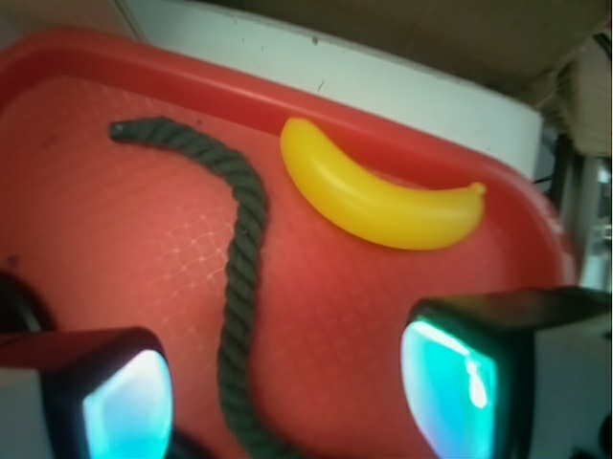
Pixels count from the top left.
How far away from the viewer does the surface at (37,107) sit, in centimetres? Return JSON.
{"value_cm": 14.4}

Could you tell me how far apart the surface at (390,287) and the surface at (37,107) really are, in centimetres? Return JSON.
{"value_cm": 18.9}

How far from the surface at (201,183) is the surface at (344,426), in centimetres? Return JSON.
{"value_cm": 12.2}

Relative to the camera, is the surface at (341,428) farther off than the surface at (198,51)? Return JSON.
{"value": false}

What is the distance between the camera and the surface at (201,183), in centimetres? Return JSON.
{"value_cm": 14.1}

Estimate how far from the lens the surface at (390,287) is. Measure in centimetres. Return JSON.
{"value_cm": 13.9}

